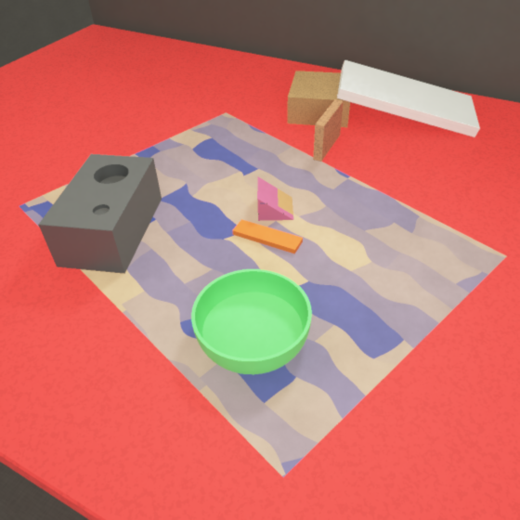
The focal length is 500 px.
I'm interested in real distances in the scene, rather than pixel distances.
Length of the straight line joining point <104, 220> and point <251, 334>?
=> 20.0 centimetres
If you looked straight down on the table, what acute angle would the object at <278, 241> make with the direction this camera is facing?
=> 62°
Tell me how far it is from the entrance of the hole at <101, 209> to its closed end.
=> 0.5 centimetres
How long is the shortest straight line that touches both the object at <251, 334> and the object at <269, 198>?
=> 12.0 centimetres
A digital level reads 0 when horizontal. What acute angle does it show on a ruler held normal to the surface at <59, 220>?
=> 90°
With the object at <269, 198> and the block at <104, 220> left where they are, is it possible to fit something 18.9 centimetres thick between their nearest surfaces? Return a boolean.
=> False
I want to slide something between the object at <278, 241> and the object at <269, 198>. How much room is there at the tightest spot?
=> 1.4 centimetres
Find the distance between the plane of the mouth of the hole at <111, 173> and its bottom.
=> 1.7 centimetres
